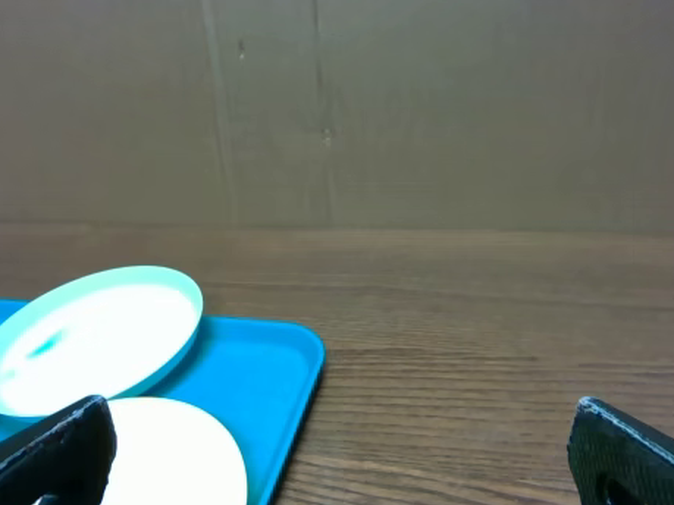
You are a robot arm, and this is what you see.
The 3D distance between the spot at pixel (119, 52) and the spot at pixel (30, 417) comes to 18.6 inches.
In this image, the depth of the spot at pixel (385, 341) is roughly 16.5 inches.
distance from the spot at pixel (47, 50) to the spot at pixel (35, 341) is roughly 16.7 inches
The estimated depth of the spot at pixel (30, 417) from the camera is 13.5 inches.
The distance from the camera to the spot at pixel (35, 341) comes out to 17.0 inches.
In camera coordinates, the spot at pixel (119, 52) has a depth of 24.2 inches.
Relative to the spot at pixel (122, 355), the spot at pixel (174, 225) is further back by 11.8 inches.
